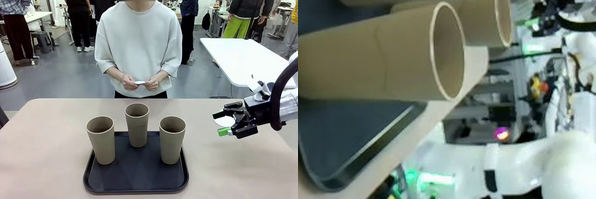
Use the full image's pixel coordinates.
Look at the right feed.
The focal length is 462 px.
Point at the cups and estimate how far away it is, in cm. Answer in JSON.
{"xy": [380, 49], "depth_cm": 38.1}
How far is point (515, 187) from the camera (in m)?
0.949
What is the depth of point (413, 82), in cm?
37.8
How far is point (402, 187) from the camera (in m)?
0.905
